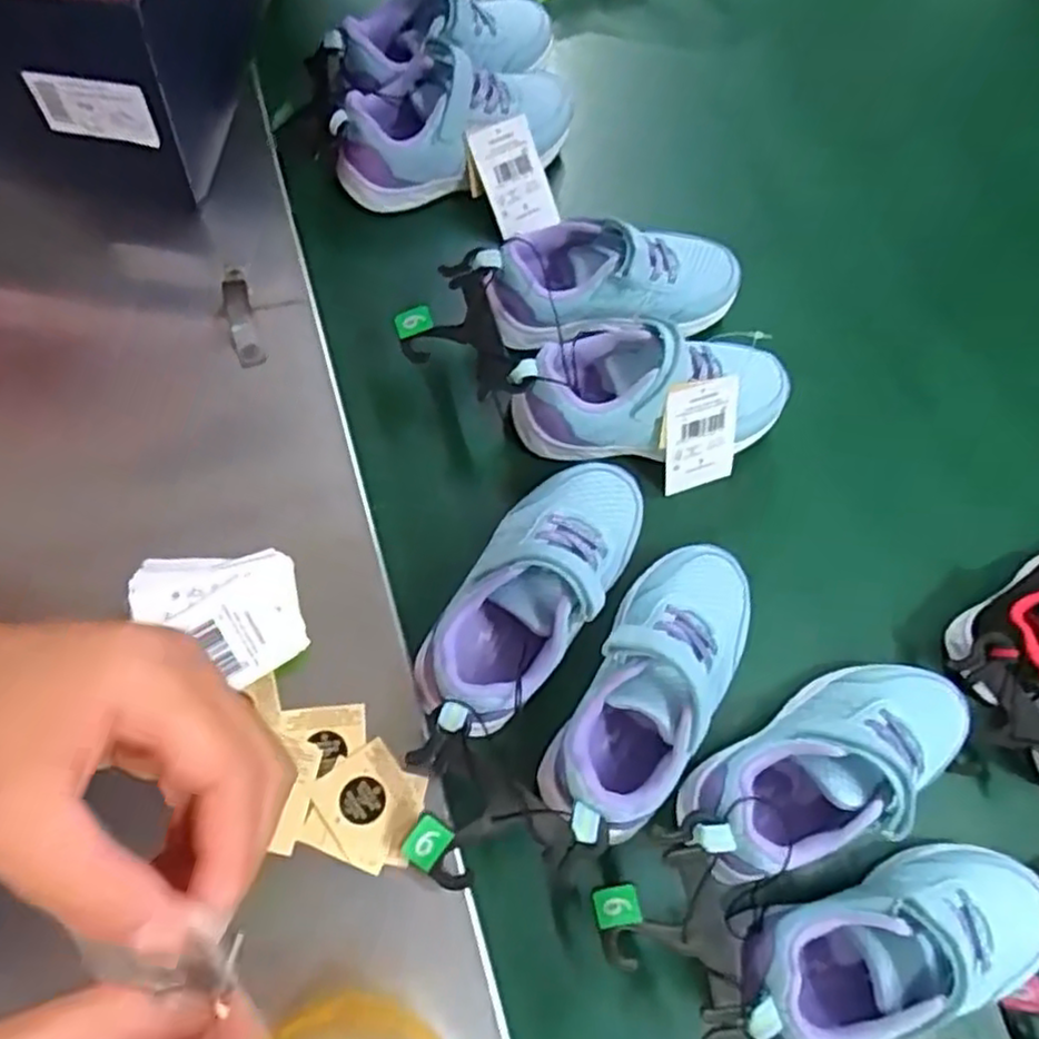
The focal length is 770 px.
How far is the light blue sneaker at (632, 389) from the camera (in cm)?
48.6
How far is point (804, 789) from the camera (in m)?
0.388
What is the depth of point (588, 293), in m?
0.481
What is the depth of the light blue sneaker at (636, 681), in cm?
41.6
